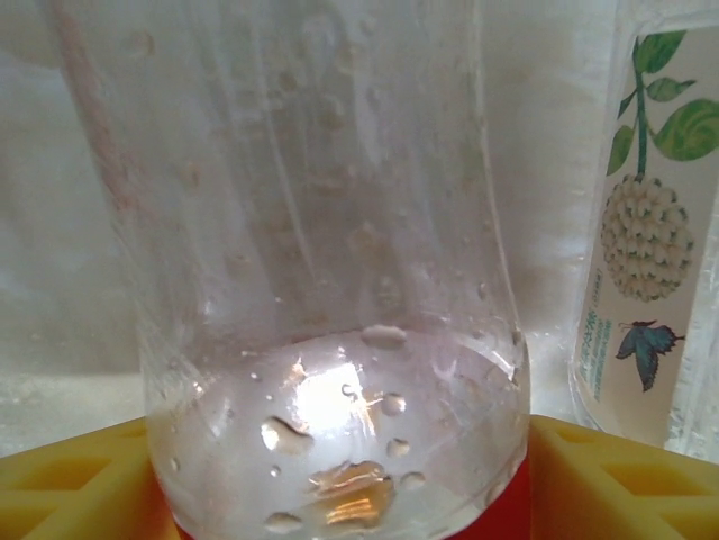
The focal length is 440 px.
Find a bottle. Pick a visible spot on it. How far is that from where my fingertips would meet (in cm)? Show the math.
Where the fingertips would meet: at (355, 435), depth ~ 9.4 cm
Bottle: at (288, 149), depth ~ 9.5 cm
Ahead = object depth - fingertip depth = 9.5 - 9.4 = 0.1 cm
Right of the fingertips ~ -1.5 cm
Down from the fingertips ~ -6.1 cm
Distance = sqrt(ahead**2 + right**2 + down**2) = sqrt(0.1**2 + (-1.5)**2 + (-6.1)**2) = 6.3 cm
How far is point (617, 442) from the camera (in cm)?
7.6
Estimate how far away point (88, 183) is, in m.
0.095
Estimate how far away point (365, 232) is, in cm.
10.2
